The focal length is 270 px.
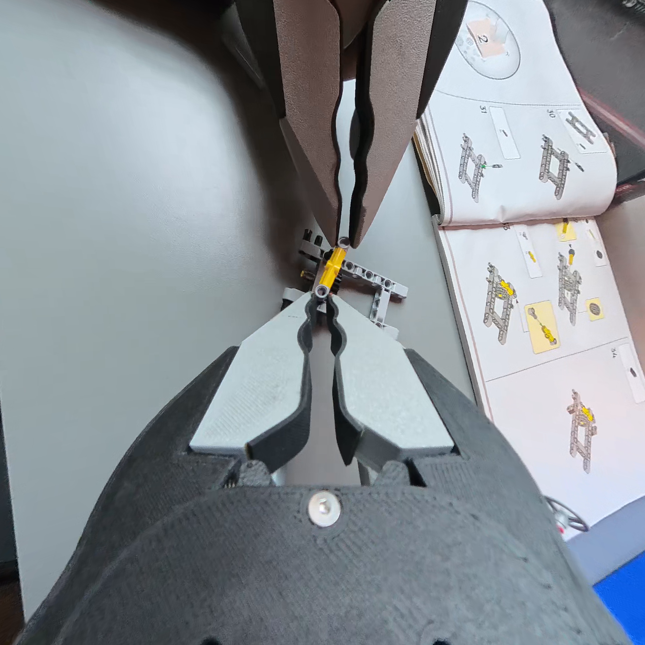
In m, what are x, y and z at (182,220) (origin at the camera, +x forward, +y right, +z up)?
(0.168, -0.087, 0.063)

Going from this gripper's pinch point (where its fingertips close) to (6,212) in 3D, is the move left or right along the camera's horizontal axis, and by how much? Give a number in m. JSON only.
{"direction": "left", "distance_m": 0.167}

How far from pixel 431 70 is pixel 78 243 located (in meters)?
0.197

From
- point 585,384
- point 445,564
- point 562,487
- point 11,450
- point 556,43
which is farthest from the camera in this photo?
point 556,43

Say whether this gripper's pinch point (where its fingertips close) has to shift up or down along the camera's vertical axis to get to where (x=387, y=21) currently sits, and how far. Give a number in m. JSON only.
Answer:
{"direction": "up", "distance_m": 0.104}

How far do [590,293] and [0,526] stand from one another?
0.519 metres

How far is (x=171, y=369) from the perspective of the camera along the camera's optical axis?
6.13 inches

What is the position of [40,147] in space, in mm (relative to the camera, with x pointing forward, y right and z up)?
(151, -157, 98)

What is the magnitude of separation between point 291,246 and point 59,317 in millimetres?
135

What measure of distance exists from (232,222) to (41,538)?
19.2 cm

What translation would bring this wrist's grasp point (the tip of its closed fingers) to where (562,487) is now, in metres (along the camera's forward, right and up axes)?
(0.064, 0.193, -0.146)

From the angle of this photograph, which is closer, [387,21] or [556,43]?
[387,21]

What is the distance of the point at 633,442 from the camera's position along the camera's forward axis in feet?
0.802

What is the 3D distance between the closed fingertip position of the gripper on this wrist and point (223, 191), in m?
0.099

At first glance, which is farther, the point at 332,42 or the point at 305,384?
the point at 332,42

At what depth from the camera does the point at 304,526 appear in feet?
0.156

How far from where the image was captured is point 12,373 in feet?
0.446

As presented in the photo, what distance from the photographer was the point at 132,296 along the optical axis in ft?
0.508

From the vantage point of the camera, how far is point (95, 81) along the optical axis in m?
0.163

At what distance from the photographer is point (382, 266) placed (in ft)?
0.664

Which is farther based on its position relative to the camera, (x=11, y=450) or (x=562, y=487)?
(x=562, y=487)

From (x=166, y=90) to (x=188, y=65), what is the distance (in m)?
0.025

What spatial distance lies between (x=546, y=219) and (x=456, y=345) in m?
0.159

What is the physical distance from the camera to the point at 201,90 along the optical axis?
0.593ft

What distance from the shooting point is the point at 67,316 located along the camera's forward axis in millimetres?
145

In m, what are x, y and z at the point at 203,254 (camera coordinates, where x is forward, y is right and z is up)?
(0.169, -0.074, 0.042)

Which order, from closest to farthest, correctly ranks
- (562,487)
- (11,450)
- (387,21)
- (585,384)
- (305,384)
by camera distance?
(305,384) → (387,21) → (11,450) → (562,487) → (585,384)
